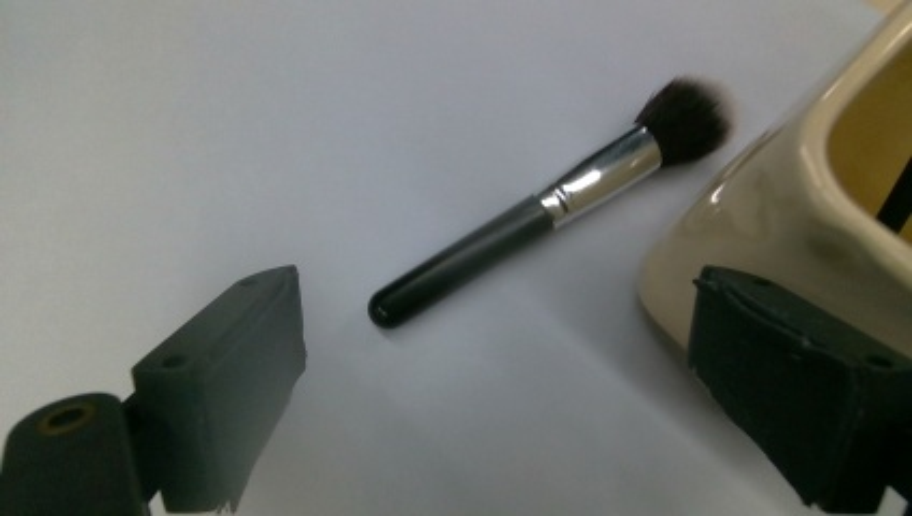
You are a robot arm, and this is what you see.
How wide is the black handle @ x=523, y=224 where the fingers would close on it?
14mm
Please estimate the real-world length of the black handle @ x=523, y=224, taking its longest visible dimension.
77mm
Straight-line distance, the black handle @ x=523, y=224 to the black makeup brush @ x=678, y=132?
70mm
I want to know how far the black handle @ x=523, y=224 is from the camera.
181mm
